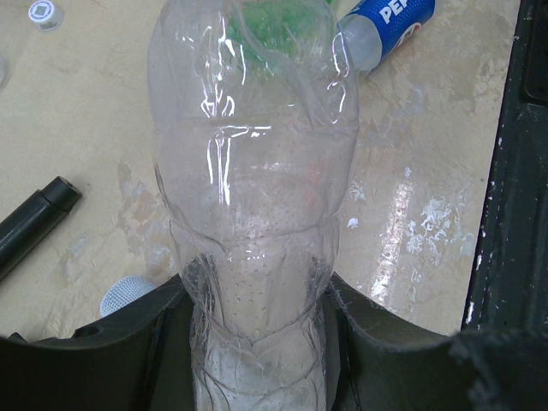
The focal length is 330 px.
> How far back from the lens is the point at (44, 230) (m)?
0.298
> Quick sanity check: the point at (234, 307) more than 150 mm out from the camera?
No
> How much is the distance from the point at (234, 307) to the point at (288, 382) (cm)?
2.4
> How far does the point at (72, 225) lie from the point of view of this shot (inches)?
12.3
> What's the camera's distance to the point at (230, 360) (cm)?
8.2
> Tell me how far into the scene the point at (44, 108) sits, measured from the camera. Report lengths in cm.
34.4
